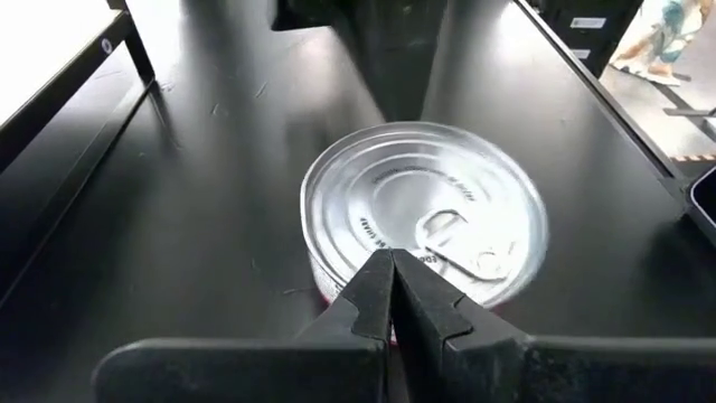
From the lens, the surface at (87,124) is about 190 mm away.
Seen from the camera, of the surface at (81,67) and the surface at (203,269) the further one is the surface at (81,67).
Measured from the camera, the surface at (540,119) is 203 mm away.
Of the surface at (181,172) and the surface at (171,114), the more remote from the camera is the surface at (171,114).
